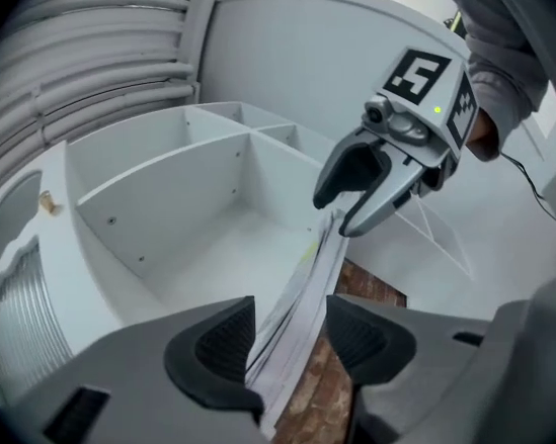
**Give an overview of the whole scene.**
A white unit with open, divided compartments fills the middle of the view, with white tubes or slats behind it and a brown, wood-like surface below. Two hand-held-style grippers are in view, one at the bottom edge and one at the upper right, and a strip of pale, flexible material stretches between them.

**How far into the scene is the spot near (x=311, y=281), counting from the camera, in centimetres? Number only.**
13.5

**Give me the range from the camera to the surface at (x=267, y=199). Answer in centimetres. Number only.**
47.2

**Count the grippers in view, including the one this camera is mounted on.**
There are two grippers in view.

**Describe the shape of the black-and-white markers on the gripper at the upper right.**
The markers are square.

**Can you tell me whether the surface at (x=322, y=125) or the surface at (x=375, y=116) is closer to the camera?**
surface at (x=375, y=116)

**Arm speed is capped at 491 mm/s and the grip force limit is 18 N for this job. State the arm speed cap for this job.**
491 mm/s

